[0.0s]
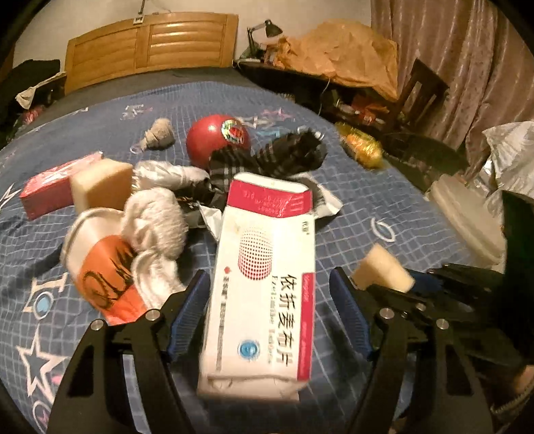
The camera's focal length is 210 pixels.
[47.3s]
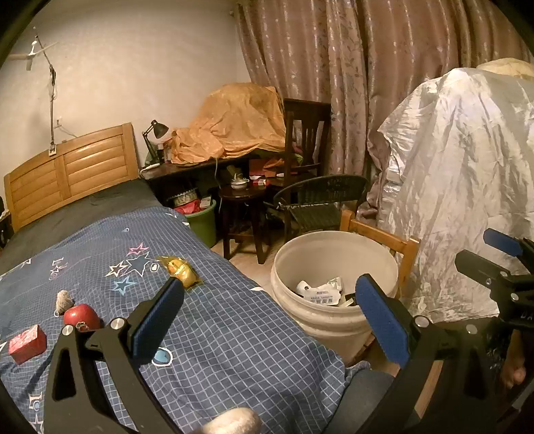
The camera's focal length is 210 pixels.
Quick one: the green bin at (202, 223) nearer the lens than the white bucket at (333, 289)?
no
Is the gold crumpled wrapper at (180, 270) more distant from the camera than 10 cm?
yes
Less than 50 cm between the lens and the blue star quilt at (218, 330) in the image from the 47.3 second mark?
yes
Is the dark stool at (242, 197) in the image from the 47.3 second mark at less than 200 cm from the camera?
yes
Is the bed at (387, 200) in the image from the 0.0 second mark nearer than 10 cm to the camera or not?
no
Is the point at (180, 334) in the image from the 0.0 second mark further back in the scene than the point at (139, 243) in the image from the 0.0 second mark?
no
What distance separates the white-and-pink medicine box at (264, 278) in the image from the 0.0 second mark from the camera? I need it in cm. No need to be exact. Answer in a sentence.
The depth is 9 cm.
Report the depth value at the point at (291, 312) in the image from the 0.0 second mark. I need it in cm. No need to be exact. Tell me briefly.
9 cm from the camera.
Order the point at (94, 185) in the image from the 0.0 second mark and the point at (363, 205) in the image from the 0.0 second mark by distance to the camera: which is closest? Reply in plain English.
The point at (94, 185) in the image from the 0.0 second mark.
